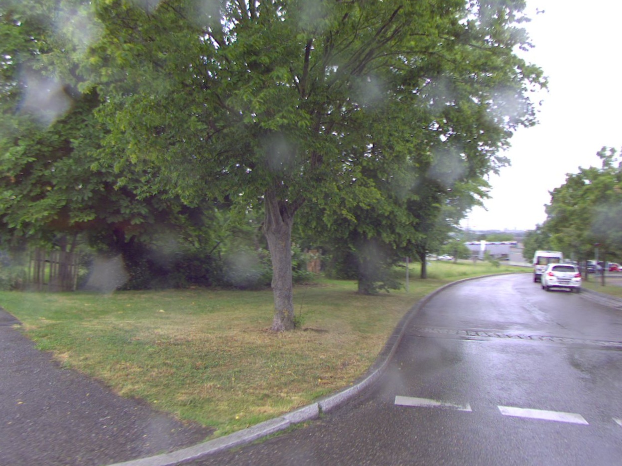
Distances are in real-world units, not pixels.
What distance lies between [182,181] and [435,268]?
28.5 m

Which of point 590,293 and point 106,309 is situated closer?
point 106,309

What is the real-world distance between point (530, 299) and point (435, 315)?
7.46 meters

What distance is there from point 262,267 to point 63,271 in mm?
6849

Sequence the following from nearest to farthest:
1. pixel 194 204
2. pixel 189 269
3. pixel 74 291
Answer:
pixel 74 291 < pixel 194 204 < pixel 189 269

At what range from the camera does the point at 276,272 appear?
8.28m

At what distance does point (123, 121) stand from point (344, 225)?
26.3 feet

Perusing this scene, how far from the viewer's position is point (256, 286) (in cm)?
1568

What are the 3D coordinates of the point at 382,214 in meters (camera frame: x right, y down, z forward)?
(1.75, -0.44, 12.17)

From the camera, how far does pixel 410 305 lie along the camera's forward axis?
11964 mm

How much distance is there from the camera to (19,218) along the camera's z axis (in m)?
13.8

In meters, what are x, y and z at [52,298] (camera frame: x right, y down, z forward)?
(-5.32, 1.30, 9.89)

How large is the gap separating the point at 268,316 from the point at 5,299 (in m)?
4.84

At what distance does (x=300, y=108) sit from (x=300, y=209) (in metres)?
7.01

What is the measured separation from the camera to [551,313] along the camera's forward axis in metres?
12.4

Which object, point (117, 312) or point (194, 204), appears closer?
point (117, 312)

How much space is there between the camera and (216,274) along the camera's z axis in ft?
56.3

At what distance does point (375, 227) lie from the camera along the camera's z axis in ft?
41.0

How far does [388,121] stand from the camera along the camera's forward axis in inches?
250

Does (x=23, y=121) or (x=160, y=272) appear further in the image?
(x=160, y=272)

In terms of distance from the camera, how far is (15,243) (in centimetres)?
1418

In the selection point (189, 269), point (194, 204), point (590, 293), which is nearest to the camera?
point (194, 204)

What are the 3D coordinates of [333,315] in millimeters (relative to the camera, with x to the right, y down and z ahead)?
(446, 1550, 9574)
